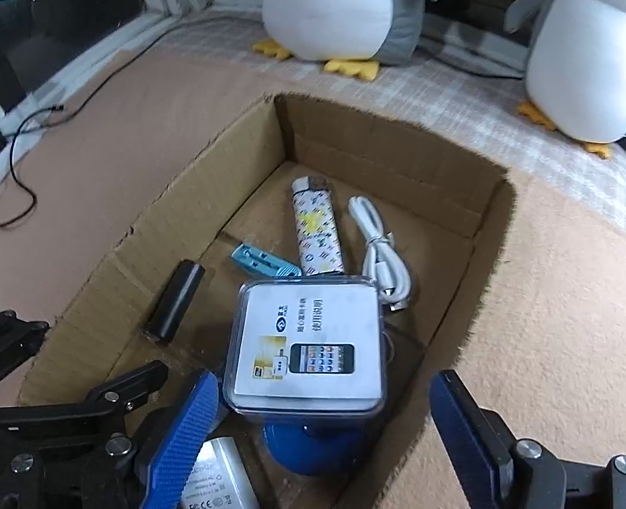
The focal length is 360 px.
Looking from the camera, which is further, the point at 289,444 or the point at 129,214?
the point at 129,214

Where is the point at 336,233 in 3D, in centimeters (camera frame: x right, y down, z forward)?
(1.4, -1.3, 21.9)

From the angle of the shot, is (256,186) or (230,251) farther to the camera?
(256,186)

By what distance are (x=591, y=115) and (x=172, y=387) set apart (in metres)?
0.395

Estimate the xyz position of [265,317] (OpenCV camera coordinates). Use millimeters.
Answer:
(-23, 30, 171)

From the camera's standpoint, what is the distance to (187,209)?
21.5 cm

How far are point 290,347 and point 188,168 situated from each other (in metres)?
0.121

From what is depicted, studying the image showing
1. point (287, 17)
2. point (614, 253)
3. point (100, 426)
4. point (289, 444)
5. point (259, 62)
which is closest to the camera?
point (100, 426)

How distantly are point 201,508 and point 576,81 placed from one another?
0.402m

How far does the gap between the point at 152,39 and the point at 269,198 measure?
1.488ft

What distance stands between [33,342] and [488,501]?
224 mm

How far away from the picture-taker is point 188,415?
8.6 centimetres

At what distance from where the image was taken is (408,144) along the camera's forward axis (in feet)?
0.684

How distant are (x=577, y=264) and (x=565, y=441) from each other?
0.127m

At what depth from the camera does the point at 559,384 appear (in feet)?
0.576

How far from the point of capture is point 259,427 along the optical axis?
177 millimetres

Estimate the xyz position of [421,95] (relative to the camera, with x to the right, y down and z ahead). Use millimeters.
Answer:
(106, -159, 323)

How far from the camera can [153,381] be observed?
6.91 inches

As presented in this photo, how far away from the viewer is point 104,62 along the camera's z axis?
454mm

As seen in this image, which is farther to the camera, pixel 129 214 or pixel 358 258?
pixel 129 214

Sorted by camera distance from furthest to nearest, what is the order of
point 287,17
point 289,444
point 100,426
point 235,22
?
point 235,22 → point 287,17 → point 289,444 → point 100,426

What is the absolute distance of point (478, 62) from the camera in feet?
1.160

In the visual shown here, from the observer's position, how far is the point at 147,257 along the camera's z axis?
0.200 meters
